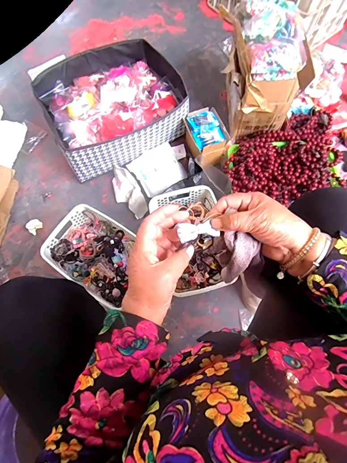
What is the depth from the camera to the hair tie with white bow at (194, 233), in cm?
32.8
